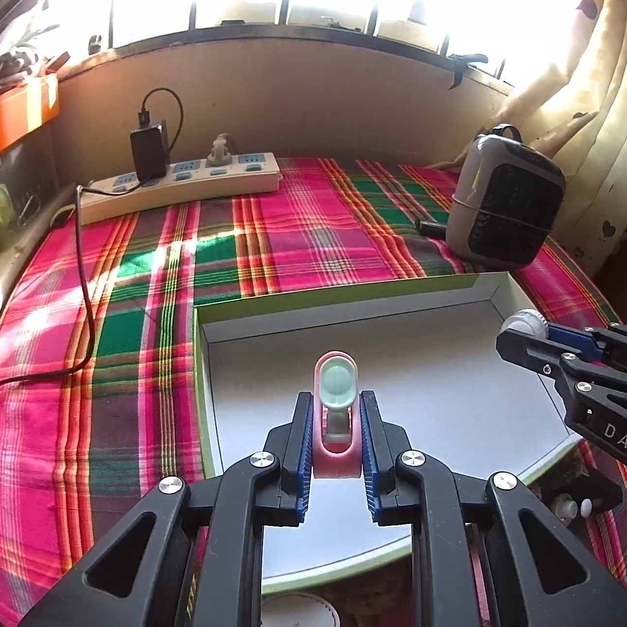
Q: Hey, which is nearer the camera, the white tray or the pink clip?
A: The pink clip, it seems.
Q: Tell me if the pink clip is wider than 4 centimeters. (Y/N)
A: N.
